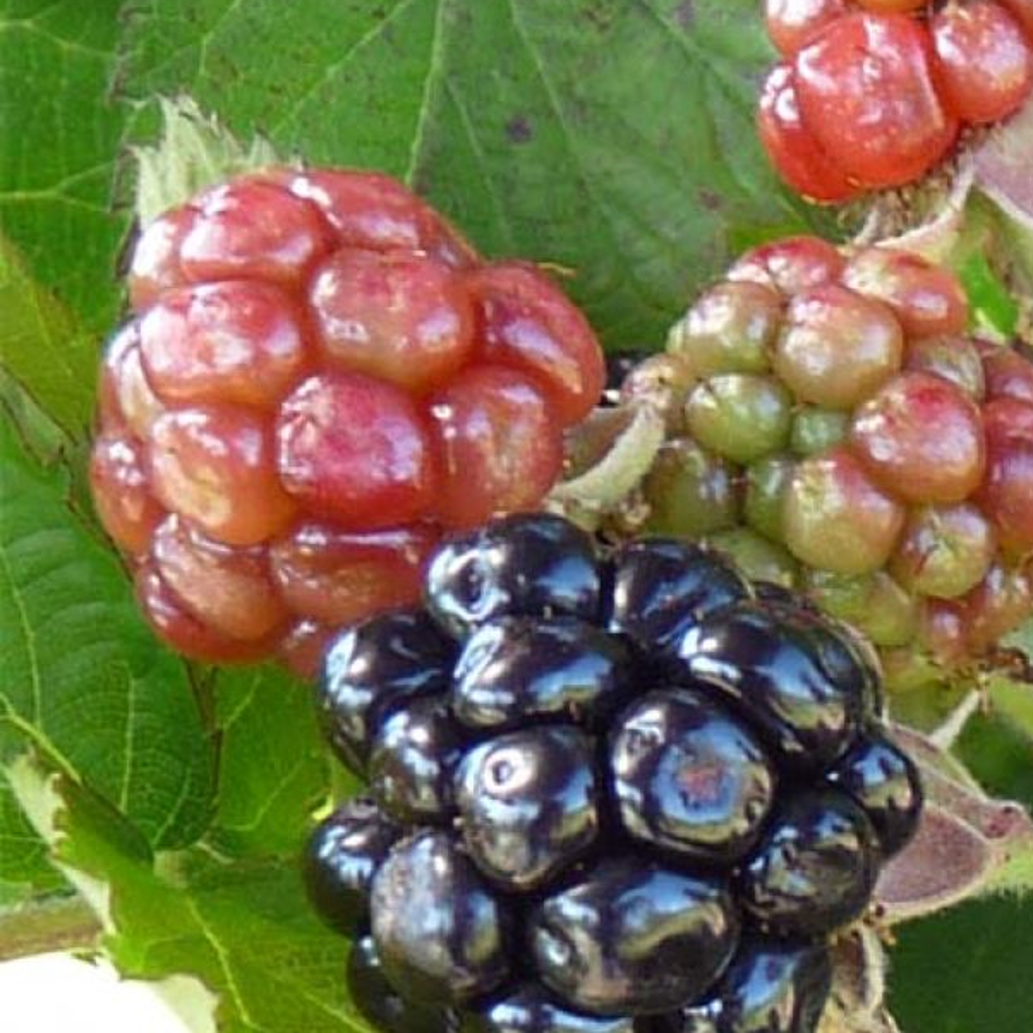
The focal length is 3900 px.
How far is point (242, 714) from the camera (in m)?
0.15
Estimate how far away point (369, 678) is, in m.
0.13
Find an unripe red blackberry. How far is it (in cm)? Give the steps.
Location: (321, 405)
Endpoints: (131, 565), (532, 266)
Size in pixels = √((532 − 131)² + (565 − 266)²) = 500 px
Real size ≈ 1.8 cm
Distance from the camera = focal length × real size / size in pixels = 3900 × 1.8 / 500 = 14.0 cm
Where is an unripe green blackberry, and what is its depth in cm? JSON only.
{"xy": [863, 447], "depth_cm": 14.1}
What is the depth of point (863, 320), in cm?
14.2
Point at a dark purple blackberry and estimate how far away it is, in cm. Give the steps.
Location: (604, 814)
Endpoints: (332, 736), (872, 886)
Size in pixels = √((872 − 332)² + (886 − 736)²) = 560 px
Real size ≈ 1.9 cm
Distance from the camera = focal length × real size / size in pixels = 3900 × 1.9 / 560 = 13.2 cm
